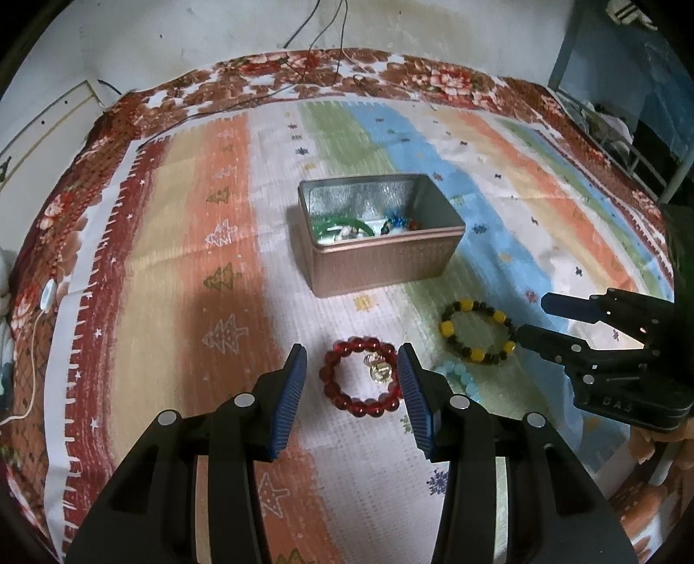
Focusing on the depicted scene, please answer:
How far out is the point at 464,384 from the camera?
21.0 cm

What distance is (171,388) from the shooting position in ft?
0.58

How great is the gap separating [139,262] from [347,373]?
0.28 m

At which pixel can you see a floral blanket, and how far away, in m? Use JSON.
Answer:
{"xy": [389, 65], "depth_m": 0.675}

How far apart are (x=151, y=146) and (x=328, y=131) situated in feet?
1.31

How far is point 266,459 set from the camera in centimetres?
6.2

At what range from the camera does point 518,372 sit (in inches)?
8.55

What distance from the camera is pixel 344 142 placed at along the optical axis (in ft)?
1.37

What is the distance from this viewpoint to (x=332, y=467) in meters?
0.17

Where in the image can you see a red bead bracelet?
(360,378)

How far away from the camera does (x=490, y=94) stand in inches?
28.13

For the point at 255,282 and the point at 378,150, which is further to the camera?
the point at 378,150

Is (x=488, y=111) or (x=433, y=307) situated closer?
(x=433, y=307)

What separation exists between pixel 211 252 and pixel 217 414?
0.795 feet

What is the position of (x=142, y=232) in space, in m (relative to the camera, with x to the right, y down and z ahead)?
(-0.285, -0.074, 0.276)

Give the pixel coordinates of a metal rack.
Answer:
(628,143)

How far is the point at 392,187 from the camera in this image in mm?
276

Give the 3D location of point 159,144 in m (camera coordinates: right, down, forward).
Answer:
(-0.417, -0.308, 0.404)

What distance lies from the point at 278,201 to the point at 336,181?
3.99 inches

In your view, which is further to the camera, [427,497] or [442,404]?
[427,497]

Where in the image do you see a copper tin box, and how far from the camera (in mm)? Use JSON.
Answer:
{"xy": [382, 260], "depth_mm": 224}

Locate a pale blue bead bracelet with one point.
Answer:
(460, 378)
